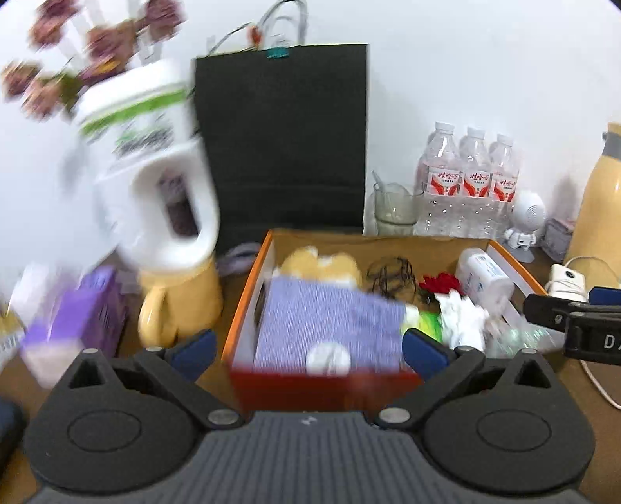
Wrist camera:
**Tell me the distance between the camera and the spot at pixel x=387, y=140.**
46.5 centimetres.

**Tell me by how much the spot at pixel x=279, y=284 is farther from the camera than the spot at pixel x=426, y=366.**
18.5 centimetres.

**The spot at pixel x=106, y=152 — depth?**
20.5 centimetres.

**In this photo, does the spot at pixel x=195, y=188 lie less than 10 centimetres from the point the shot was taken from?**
No.

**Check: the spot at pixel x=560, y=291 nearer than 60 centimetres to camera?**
Yes.

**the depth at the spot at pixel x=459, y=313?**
28.0 centimetres.

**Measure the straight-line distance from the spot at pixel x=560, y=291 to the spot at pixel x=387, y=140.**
37.4 centimetres.

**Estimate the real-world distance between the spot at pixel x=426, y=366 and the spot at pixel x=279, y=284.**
20.2 centimetres.

